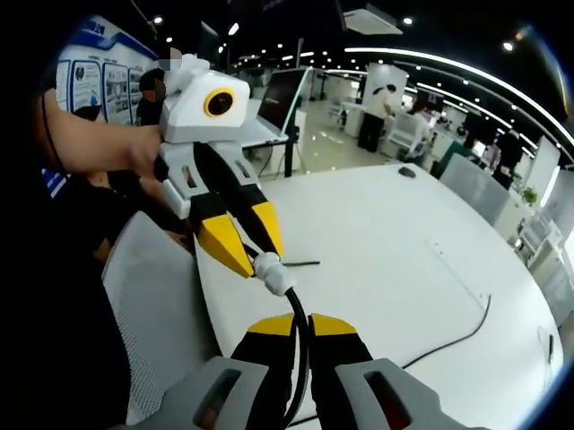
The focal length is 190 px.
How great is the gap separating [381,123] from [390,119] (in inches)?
8.58

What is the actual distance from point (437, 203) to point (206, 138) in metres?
0.86

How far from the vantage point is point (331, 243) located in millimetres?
442

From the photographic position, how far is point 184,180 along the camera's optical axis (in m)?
0.12

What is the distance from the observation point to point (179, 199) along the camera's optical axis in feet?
0.37

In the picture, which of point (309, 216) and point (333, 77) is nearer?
point (309, 216)

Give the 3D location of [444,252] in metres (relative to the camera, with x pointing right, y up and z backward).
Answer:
(0.451, -0.088, -0.443)

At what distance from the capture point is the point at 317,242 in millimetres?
442

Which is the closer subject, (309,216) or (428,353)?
(428,353)

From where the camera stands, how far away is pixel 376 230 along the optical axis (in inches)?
19.31

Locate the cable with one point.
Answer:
[301,359]

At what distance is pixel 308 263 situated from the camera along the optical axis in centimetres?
39.2

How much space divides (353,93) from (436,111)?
2.82 metres

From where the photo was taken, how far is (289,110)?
50.0 cm

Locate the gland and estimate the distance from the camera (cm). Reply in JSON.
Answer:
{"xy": [272, 271], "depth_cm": 11.4}

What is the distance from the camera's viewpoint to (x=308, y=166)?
2584 millimetres

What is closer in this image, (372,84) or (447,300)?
(447,300)

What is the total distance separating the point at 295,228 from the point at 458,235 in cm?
60.4

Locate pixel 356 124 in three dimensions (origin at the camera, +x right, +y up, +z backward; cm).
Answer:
(130.6, 211.6, -355.1)
